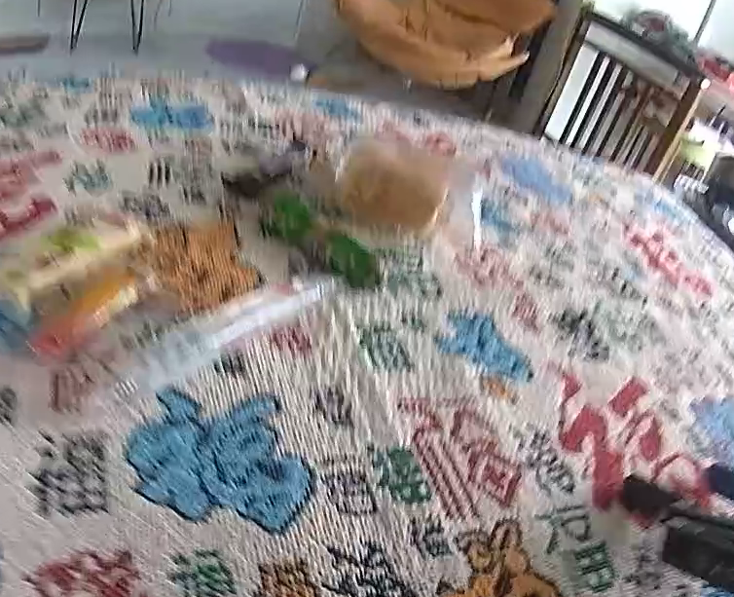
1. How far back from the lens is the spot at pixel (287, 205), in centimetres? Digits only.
37.5
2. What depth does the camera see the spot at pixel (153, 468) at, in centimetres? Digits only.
22.0
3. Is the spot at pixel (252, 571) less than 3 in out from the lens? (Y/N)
N
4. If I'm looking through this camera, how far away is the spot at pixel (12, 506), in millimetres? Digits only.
186
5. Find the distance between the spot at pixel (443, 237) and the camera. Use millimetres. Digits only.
447
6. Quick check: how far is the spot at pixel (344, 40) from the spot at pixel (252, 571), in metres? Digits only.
2.721
